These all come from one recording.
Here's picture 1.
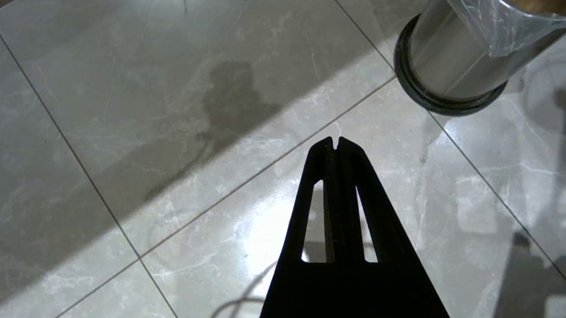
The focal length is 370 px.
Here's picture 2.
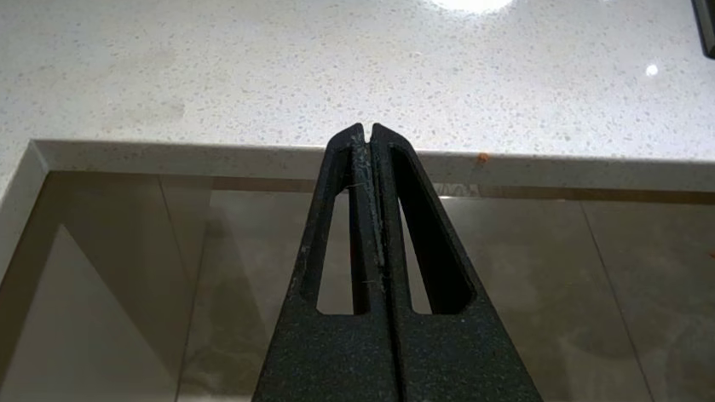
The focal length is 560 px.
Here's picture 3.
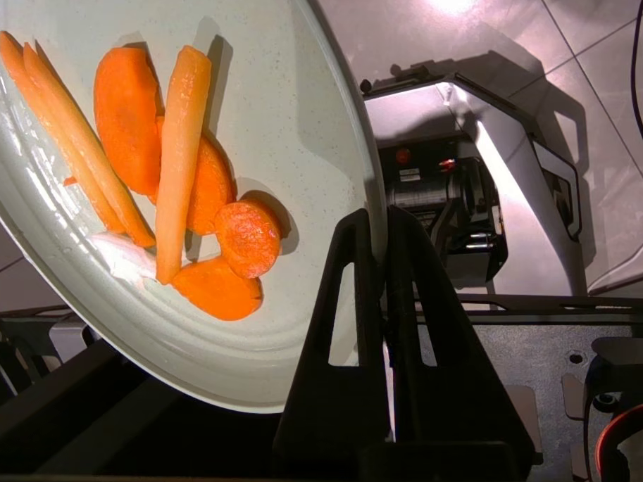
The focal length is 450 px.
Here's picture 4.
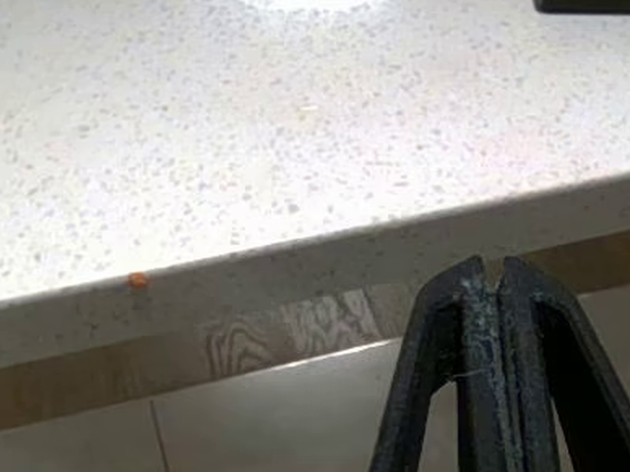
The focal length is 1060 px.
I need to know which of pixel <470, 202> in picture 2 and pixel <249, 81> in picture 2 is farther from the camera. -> pixel <470, 202> in picture 2
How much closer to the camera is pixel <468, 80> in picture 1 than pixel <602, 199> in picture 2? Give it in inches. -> 38.1
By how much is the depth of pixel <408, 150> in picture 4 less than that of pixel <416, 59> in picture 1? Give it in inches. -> 7.6
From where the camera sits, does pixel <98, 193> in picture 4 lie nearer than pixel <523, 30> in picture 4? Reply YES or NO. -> YES.
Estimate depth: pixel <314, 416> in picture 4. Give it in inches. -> 57.1
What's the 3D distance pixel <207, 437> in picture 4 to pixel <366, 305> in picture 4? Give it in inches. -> 12.6
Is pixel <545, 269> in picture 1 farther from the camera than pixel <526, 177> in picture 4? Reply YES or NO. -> YES.
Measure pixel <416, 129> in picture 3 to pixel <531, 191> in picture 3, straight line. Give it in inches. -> 9.4
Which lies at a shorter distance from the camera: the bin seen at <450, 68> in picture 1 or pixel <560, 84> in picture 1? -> bin seen at <450, 68> in picture 1
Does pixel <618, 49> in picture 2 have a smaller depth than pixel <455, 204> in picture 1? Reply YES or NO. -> YES.
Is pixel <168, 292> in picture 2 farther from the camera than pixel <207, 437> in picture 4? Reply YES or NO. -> NO.
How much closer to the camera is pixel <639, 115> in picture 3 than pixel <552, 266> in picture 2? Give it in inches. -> 20.8
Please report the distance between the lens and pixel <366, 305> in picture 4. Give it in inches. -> 62.4
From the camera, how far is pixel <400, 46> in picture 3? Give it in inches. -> 40.5
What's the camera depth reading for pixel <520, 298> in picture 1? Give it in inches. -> 25.0
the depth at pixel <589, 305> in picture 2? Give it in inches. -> 54.3
